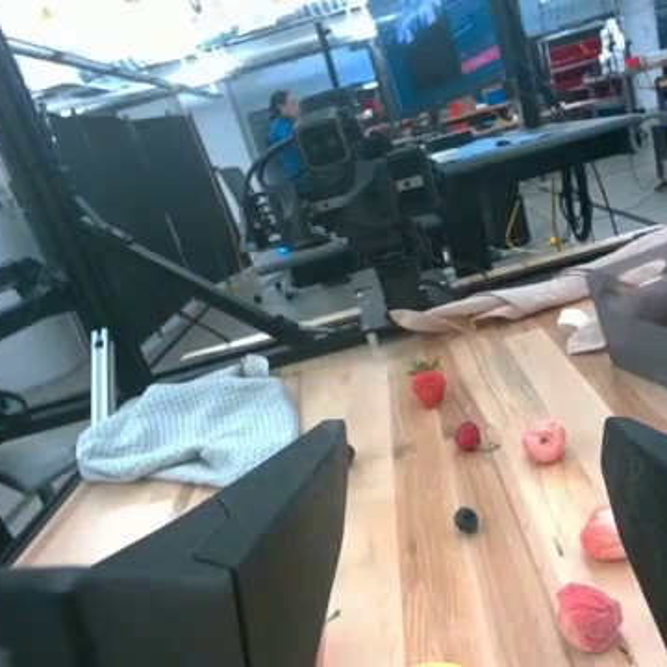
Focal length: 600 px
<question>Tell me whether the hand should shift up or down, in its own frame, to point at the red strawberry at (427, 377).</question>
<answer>Move the gripper down.</answer>
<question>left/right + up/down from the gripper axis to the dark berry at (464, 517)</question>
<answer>Go 1.7 cm to the right and 18.1 cm down.</answer>
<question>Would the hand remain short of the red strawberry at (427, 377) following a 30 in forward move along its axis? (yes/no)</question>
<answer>No.</answer>
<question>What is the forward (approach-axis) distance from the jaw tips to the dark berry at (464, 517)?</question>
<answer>Roughly 21.7 cm ahead of the tips.</answer>
